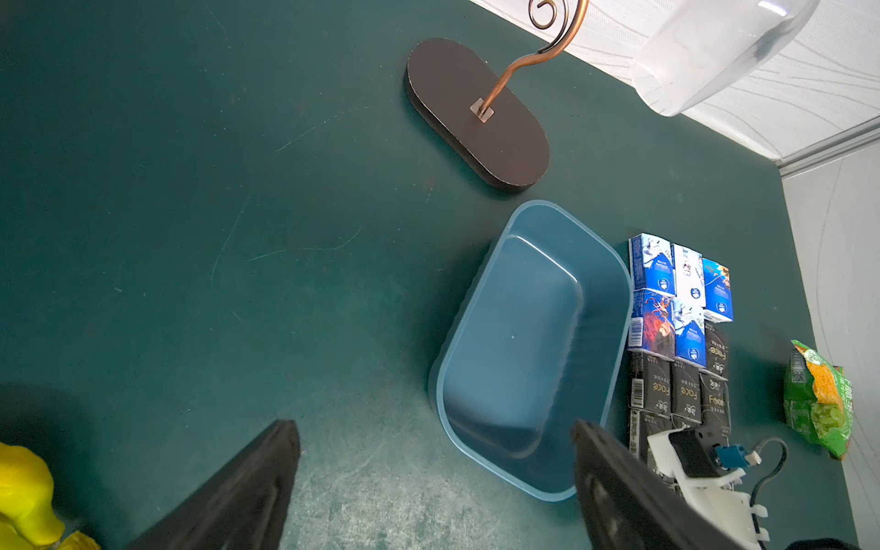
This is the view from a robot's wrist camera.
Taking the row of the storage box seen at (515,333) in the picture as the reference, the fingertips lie below it.
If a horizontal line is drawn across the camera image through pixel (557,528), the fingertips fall above it.
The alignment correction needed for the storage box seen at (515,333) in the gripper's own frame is 88 mm to the right and 129 mm down.
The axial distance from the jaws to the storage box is 214 mm.
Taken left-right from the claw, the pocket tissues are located 315 mm to the right.
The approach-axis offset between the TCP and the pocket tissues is 254 mm.
